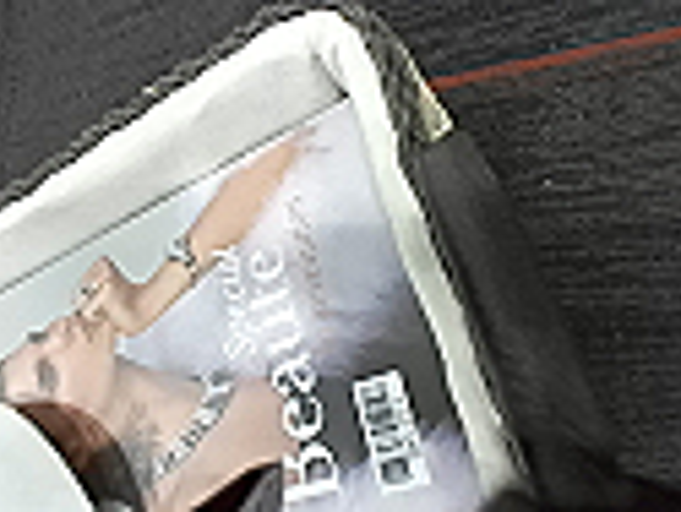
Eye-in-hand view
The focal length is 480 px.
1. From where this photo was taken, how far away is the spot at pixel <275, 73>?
approx. 7.3 inches
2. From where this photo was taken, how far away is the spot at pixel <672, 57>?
approx. 10.4 inches
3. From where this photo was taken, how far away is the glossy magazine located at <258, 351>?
approx. 7.6 inches
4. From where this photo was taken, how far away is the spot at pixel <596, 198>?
approx. 10.7 inches
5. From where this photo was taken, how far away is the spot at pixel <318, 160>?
approx. 7.8 inches
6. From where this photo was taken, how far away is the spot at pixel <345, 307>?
approx. 7.1 inches
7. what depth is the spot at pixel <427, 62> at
approx. 13.2 inches
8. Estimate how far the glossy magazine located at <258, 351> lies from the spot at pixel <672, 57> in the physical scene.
approx. 11.0 inches
